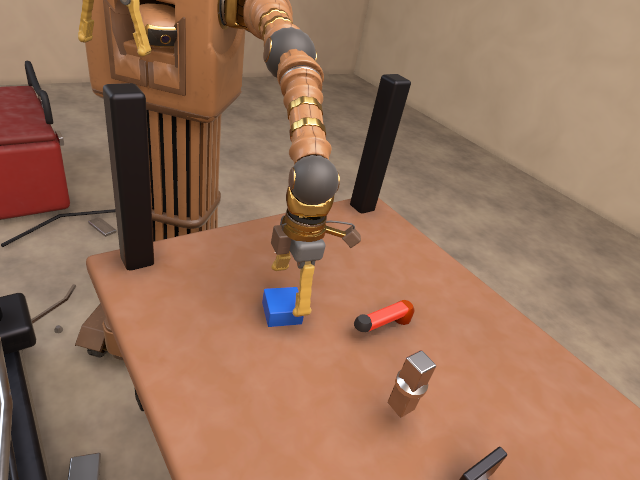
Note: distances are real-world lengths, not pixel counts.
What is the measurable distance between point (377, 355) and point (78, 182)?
2232mm

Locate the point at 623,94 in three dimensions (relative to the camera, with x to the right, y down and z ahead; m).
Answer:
(1.928, -0.924, 2.924)

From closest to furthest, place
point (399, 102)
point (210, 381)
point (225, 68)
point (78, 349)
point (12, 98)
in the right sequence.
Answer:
point (210, 381) → point (399, 102) → point (225, 68) → point (78, 349) → point (12, 98)

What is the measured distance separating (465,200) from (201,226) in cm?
210.4

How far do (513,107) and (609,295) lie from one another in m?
1.715

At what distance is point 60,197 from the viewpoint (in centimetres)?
217.6

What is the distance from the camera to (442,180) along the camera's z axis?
10.567 ft

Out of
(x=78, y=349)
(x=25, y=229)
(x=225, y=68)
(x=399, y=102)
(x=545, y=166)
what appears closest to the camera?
(x=399, y=102)

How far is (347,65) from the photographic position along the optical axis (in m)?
4.839

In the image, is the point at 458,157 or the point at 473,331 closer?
the point at 473,331

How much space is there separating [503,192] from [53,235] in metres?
2.765

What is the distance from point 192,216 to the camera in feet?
4.496

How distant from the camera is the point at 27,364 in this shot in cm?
154.5

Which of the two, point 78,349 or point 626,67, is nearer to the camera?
point 78,349

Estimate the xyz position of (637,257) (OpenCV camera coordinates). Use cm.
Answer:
(194.8, 10.7, 282.4)

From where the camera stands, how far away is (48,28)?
10.501 feet

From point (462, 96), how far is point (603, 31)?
1140mm

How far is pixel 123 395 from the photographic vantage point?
1.515m

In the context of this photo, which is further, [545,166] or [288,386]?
[545,166]

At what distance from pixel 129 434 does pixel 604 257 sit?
8.853ft

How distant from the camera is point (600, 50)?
297.6cm

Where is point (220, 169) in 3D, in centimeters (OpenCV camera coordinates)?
(-60.8, -43.1, 281.3)

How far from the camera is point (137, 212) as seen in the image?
2.495 ft
